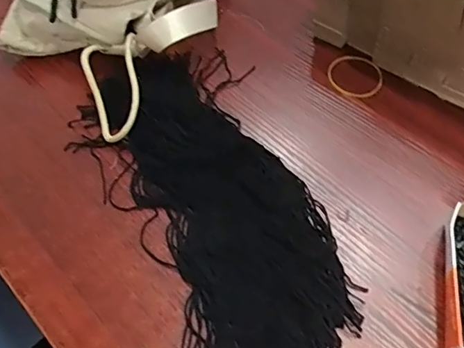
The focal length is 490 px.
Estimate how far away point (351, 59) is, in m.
0.443
